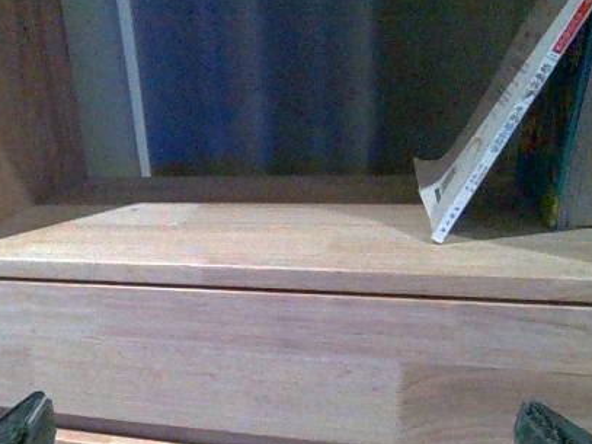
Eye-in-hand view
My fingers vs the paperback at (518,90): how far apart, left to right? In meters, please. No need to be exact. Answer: right: 0.19
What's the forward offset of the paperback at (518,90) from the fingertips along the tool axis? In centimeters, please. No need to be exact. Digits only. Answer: 34
